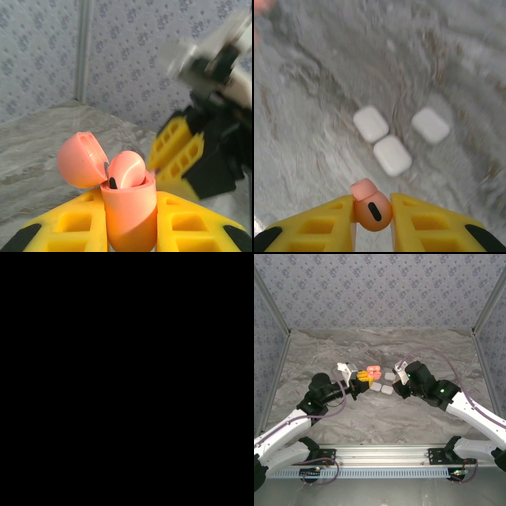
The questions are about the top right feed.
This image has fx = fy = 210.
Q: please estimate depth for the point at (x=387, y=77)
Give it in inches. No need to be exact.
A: Depth: 15 inches.
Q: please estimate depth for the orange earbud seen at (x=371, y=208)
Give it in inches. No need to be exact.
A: Depth: 3 inches.
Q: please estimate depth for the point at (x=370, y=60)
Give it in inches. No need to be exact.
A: Depth: 16 inches.
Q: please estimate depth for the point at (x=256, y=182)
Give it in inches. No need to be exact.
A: Depth: 12 inches.
